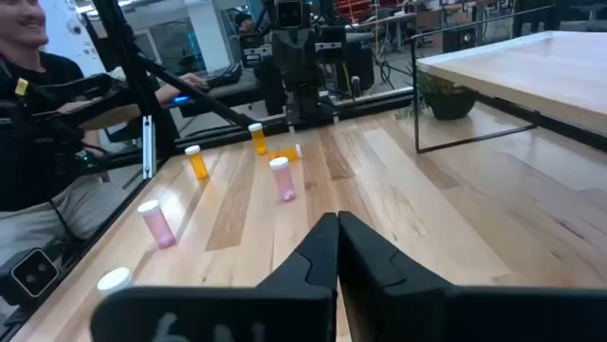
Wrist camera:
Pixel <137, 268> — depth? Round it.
Roughly 38 centimeters.
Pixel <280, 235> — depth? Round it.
Roughly 38 centimeters.
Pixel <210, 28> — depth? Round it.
Roughly 371 centimeters.
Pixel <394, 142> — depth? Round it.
Roughly 56 centimeters.
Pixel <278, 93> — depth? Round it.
Roughly 112 centimeters.
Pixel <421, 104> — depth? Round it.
Roughly 68 centimeters.
